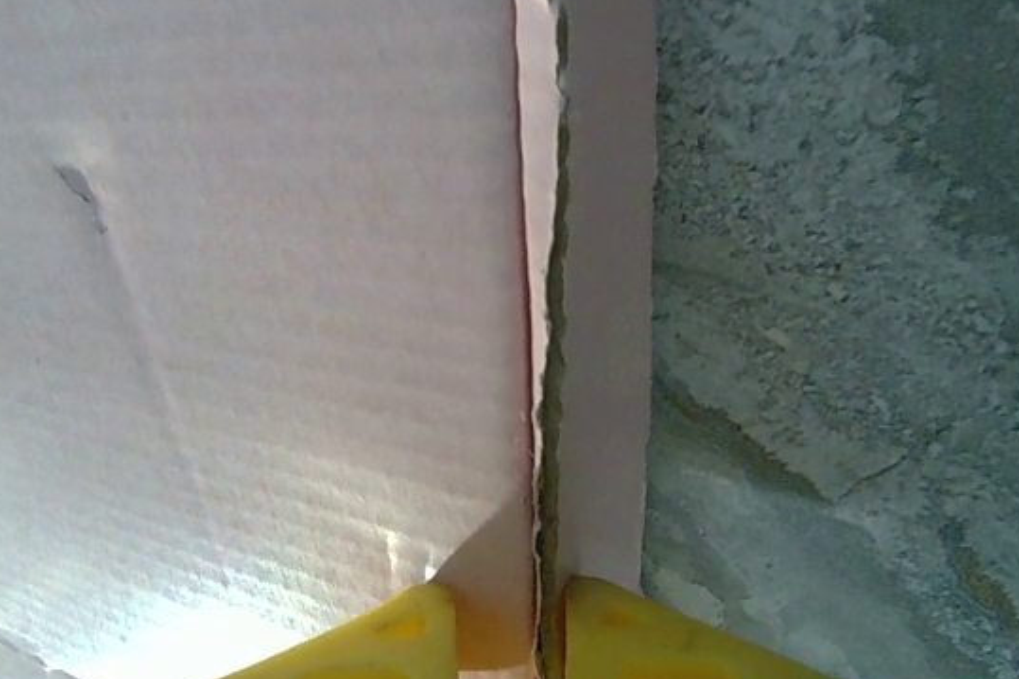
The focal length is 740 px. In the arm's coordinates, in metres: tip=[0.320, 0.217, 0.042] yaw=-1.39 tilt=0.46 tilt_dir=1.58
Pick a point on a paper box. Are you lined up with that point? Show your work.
Paper box: pixel (276, 208)
Where the gripper would land: (519, 611)
Error right in the picture ≈ -0.032 m
Error up in the picture ≈ 0.051 m
Picture right, in the arm's axes = (cos(yaw), sin(yaw)) = (cos(-1.39), sin(-1.39)) = (0.180, -0.984)
Picture up, in the arm's axes = (-sin(yaw), cos(yaw)) = (0.984, 0.180)
Move = error right · picture right + error up · picture up = -0.032 · (0.180, -0.984) + 0.051 · (0.984, 0.180) = (0.044, 0.041) m
New position = tip + move = (0.320, 0.217) + (0.044, 0.041) = (0.364, 0.258) m
Length of the move = √(0.044² + 0.041²) = 0.060 m
Lined up (within 0.02 m)? 0.060 ≥ 0.02, so no
